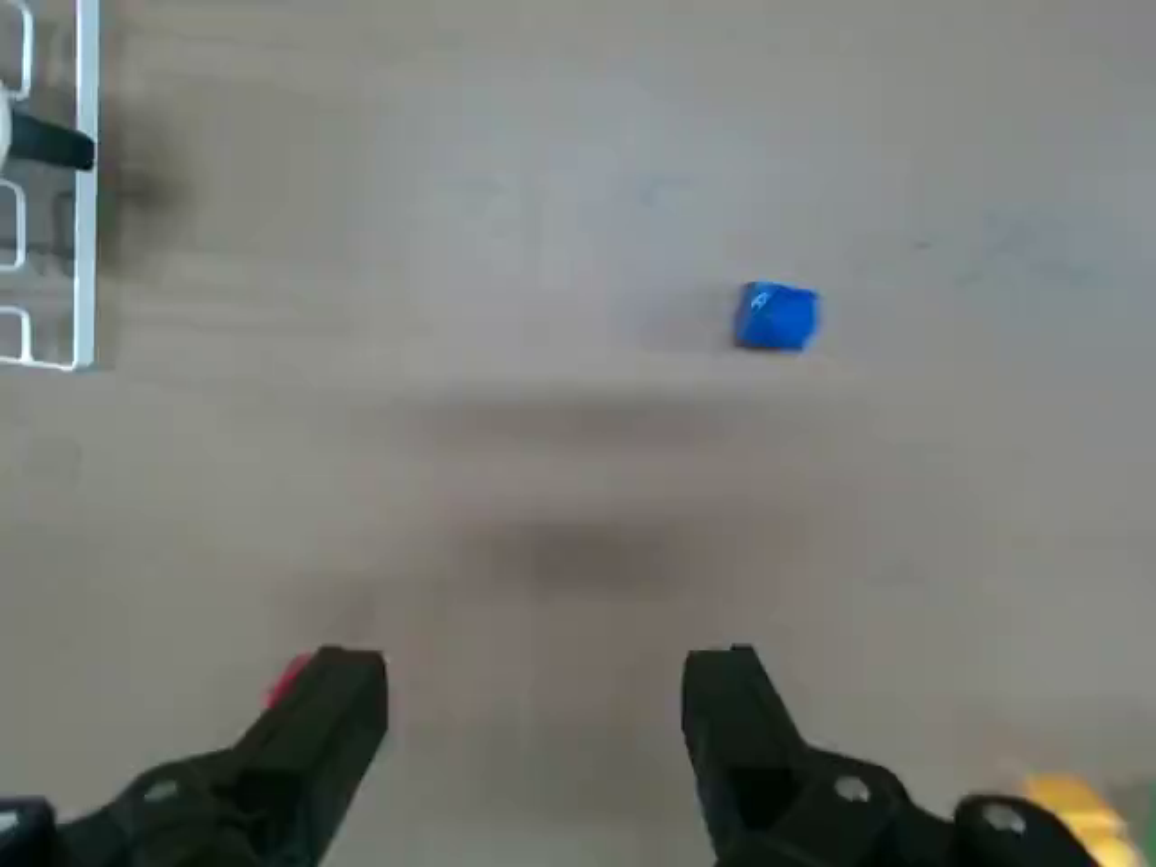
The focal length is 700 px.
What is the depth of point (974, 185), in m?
0.377
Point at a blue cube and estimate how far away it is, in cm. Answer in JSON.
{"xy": [777, 316], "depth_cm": 34.9}
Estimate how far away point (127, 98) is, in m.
0.365
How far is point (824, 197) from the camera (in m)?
0.377
